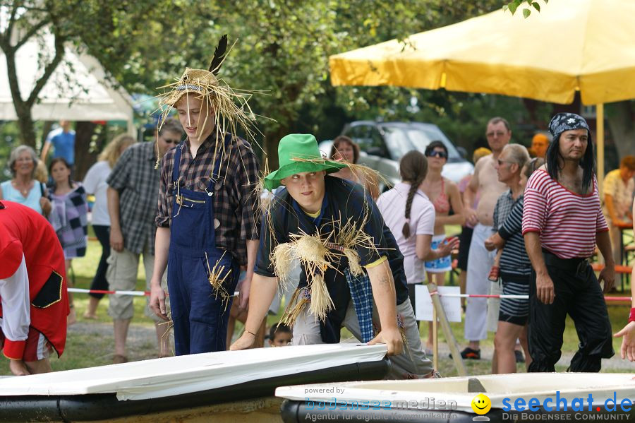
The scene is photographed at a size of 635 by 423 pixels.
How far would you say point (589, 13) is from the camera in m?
18.5

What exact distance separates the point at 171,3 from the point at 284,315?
11922 millimetres

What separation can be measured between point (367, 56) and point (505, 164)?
655 cm

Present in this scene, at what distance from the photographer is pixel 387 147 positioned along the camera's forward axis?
38.2 m

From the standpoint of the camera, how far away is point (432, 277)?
1620 cm

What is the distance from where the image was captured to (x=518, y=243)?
13766 mm

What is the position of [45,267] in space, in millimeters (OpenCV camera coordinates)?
(-1598, 332, 10711)

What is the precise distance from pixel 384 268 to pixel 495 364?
5.14 meters

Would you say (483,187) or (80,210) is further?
(80,210)

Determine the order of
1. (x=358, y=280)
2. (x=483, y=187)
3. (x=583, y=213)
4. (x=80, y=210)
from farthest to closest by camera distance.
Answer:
(x=80, y=210), (x=483, y=187), (x=583, y=213), (x=358, y=280)

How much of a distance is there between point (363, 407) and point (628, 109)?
48.6m

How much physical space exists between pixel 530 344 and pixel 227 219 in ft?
7.98

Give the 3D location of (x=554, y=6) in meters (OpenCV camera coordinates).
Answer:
(2.56, -2.22, 19.70)

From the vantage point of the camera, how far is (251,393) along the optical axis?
845cm

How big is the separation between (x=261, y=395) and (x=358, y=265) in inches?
49.5

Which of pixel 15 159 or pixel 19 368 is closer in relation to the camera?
pixel 19 368

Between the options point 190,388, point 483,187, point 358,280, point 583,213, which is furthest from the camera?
point 483,187

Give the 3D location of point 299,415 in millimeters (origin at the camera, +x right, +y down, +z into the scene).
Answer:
(-71, 810, 7242)

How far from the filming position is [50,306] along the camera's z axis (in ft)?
35.2

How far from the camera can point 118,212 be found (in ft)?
51.1

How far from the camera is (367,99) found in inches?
1154

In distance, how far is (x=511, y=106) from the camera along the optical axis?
208ft
